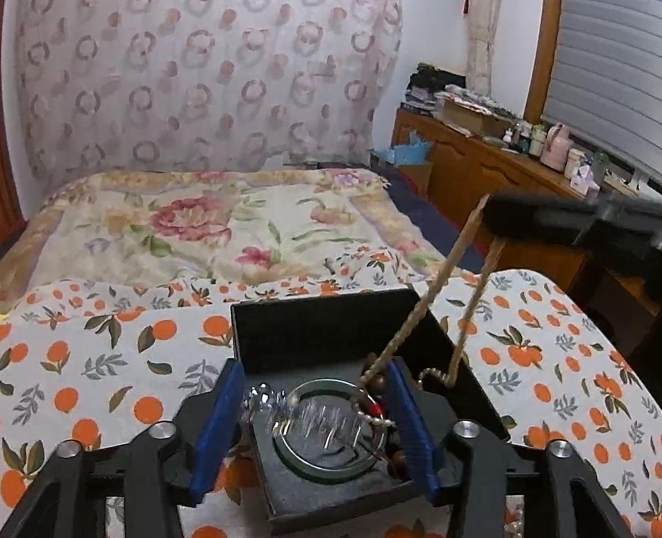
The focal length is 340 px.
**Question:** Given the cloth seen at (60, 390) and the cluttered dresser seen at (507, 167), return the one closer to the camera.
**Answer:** cloth

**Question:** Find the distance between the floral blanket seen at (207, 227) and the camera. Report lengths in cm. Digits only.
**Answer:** 92

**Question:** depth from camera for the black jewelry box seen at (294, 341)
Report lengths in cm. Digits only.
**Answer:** 22

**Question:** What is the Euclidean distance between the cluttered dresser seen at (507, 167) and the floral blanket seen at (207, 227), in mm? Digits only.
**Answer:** 1341

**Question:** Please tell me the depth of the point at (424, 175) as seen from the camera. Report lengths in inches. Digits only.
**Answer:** 73

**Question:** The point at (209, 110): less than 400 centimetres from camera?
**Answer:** yes

